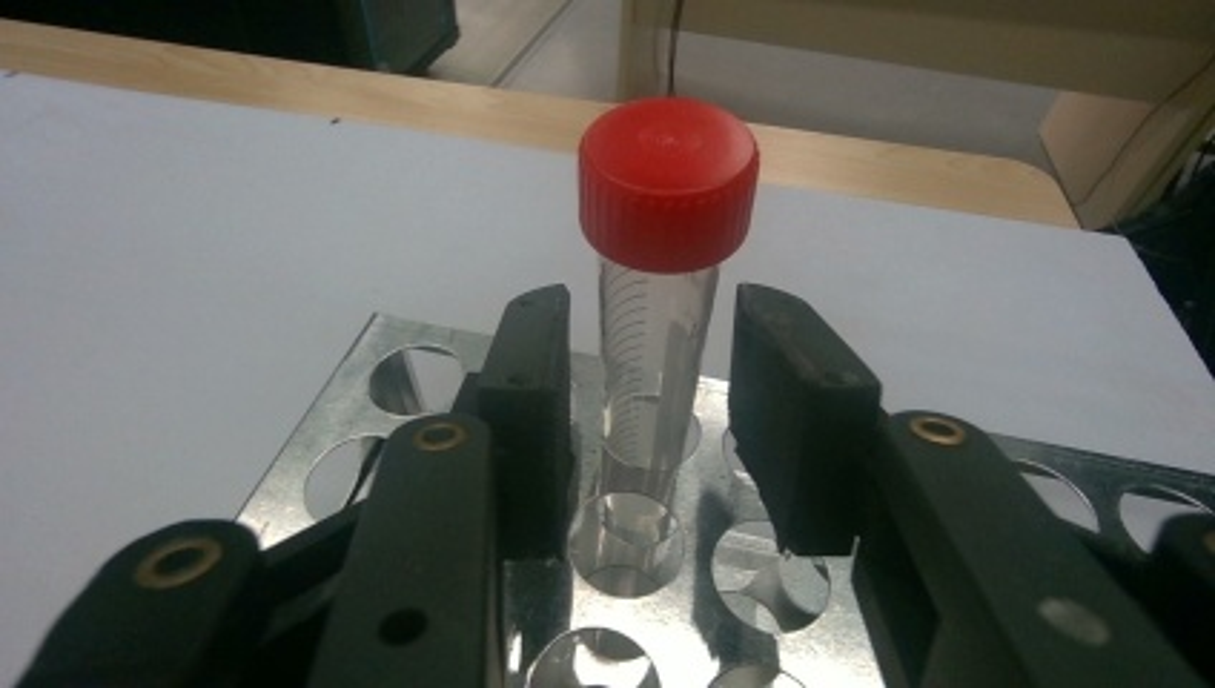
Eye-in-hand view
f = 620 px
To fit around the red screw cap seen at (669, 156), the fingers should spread 1.9 centimeters.
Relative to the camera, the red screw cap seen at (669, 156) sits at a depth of 6.8 centimeters.
